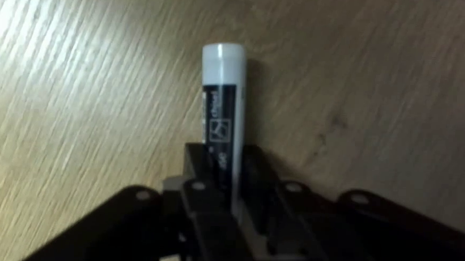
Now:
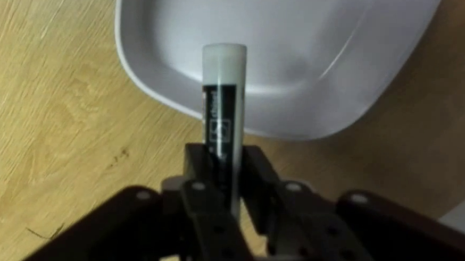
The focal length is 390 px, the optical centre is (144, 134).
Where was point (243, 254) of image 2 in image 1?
on the gripper
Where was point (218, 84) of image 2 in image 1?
moved
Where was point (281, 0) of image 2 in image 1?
out of view
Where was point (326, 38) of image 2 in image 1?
out of view
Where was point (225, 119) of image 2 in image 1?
moved
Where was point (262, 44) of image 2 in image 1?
out of view
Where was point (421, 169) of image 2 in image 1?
out of view
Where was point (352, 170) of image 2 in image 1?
out of view
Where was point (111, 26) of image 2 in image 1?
out of view
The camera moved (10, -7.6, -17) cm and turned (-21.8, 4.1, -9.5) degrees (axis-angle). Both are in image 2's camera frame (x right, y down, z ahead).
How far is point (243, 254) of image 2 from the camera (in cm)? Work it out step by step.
In image 1: it moves with the camera, so can't triangulate
Depth ≈ 8.8 cm
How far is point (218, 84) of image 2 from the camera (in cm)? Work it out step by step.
In image 1: it moved, so can't triangulate
Depth ≈ 15.9 cm
